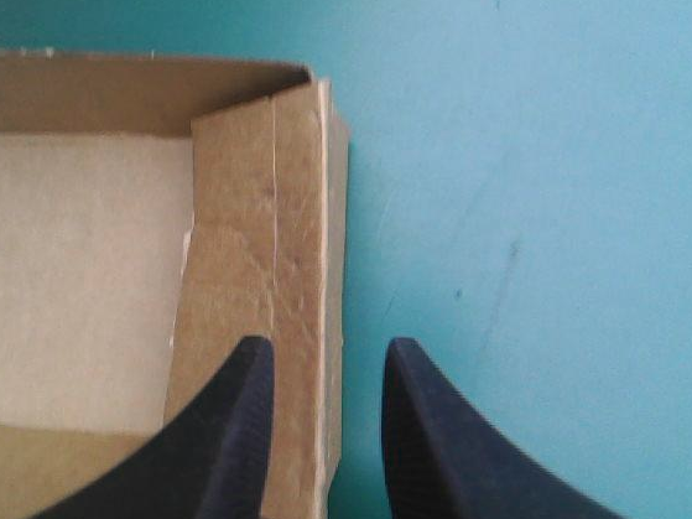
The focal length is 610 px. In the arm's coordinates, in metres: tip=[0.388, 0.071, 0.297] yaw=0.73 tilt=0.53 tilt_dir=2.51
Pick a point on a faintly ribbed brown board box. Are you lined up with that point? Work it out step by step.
Faintly ribbed brown board box: pixel (136, 212)
Going straight down, the gripper lands at: (367, 342)
Error right in the picture ≈ -0.134 m
Error up in the picture ≈ 0.071 m
Picture right, in the arm's axes = (cos(yaw), sin(yaw)) = (cos(0.73), sin(0.73)) = (0.745, 0.667)
Picture up, in the arm's axes = (-sin(yaw), cos(yaw)) = (-0.667, 0.745)
Move = error right × picture right + error up × picture up = -0.134 × (0.745, 0.667) + 0.071 × (-0.667, 0.745) = (-0.147, -0.036) m
New position = tip + move = (0.388, 0.071) + (-0.147, -0.036) = (0.241, 0.035) m
Distance to move = √((-0.147)² + (-0.036)²) = 0.151 m
Lined up (within 0.02 m)? 0.151 ≥ 0.02, so no
